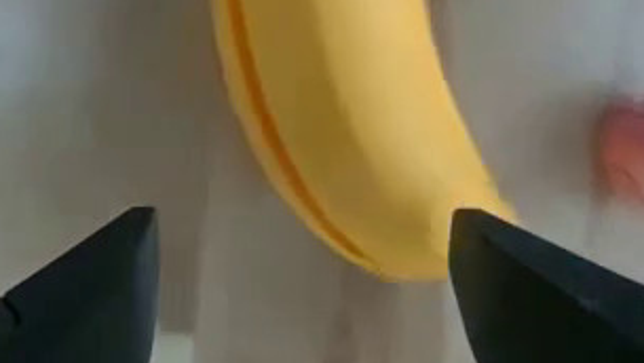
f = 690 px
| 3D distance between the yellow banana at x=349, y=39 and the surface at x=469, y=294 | 42 mm |
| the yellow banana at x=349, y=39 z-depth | 108 mm |
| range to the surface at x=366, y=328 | 153 mm |
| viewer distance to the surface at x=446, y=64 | 145 mm |
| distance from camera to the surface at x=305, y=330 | 149 mm |
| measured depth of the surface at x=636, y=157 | 148 mm |
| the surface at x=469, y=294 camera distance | 105 mm |
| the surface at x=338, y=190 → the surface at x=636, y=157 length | 69 mm |
